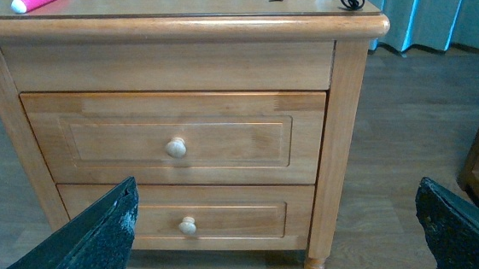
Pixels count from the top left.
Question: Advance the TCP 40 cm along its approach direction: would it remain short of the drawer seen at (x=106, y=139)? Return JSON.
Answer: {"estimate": false}

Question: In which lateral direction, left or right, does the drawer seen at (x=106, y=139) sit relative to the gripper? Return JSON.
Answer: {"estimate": "left"}

